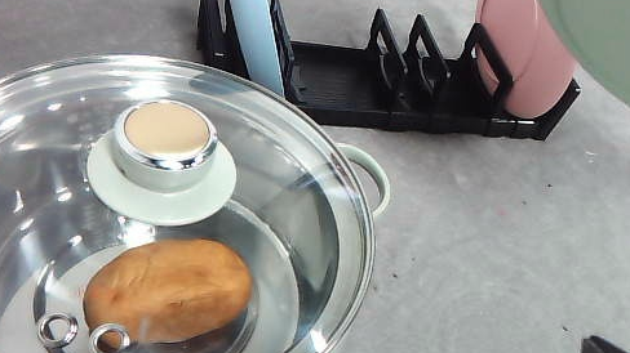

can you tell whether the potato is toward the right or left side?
Left

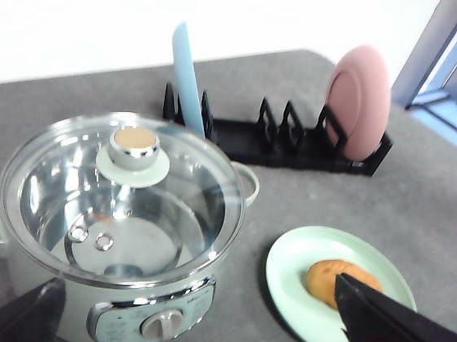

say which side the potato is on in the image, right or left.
Right

